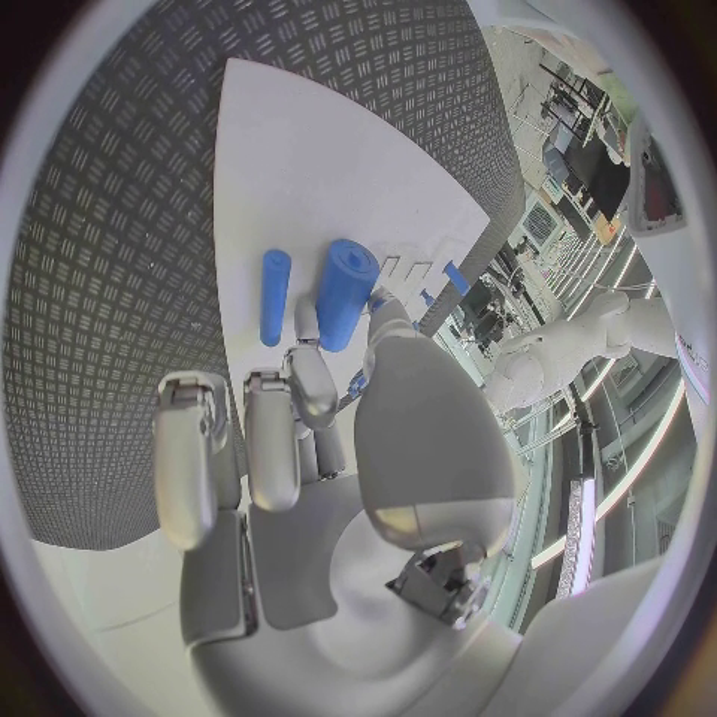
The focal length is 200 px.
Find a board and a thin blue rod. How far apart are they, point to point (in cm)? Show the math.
Board: pixel (329, 166), depth ≈ 8.0 cm
Thin blue rod: pixel (275, 293), depth ≈ 9.6 cm
Difference in the image plane ≈ 5.6 cm
Depth difference = 9.6 − 8.0 = 1.6 cm
Distance = √(difference in the image plane² + depth difference²) = √(5.6² + 1.6²) = 5.8 cm
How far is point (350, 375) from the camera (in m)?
0.35
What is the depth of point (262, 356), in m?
0.15
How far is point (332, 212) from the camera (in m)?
0.10
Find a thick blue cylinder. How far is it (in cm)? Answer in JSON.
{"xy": [345, 292], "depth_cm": 11.7}
